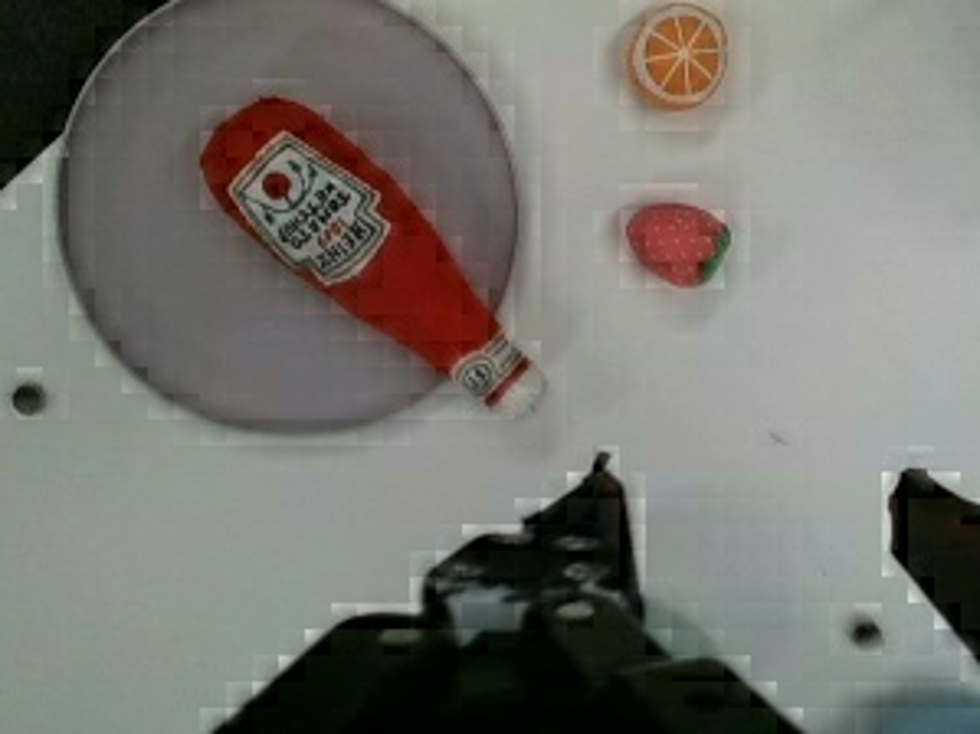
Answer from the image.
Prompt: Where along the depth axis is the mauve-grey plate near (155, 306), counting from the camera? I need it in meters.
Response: approximately 0.529 m

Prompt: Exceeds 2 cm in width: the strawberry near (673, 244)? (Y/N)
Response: Y

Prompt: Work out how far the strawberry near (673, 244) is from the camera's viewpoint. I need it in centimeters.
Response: approximately 53.0 cm

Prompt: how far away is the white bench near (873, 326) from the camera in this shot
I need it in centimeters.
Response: approximately 55.2 cm

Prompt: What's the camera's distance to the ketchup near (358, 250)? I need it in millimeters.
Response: approximately 488 mm

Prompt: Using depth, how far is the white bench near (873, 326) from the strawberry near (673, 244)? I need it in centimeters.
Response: approximately 12.2 cm

